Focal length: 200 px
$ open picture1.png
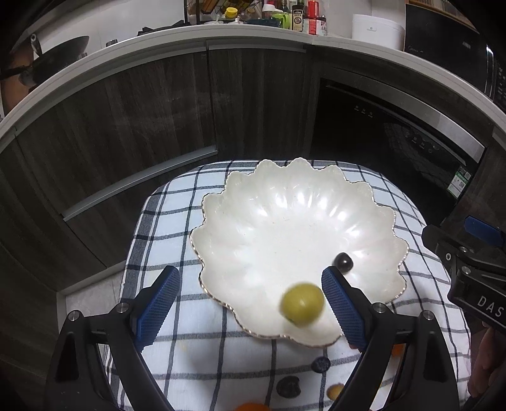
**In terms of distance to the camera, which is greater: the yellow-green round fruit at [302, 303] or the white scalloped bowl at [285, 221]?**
The white scalloped bowl.

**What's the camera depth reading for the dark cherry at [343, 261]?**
23.1 cm.

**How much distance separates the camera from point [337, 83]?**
48.8 cm.

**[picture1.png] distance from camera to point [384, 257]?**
22.3 cm.

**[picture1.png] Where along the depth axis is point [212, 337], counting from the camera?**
19.5 cm.

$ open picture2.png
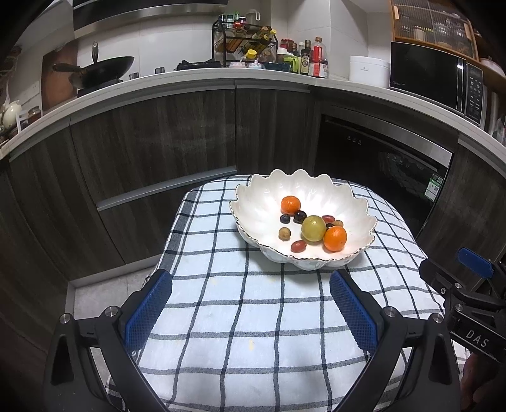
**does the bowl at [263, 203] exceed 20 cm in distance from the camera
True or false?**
True.

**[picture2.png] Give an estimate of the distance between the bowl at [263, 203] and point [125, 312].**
38.3 cm.

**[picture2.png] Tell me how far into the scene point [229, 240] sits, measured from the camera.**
36.5 cm.

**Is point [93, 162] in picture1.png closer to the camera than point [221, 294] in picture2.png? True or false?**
False.

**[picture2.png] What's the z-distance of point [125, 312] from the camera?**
6.4 cm.

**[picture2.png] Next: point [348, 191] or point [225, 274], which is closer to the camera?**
Point [225, 274].

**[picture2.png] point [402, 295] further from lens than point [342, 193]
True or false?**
False.

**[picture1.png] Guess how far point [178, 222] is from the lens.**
31.1 cm.

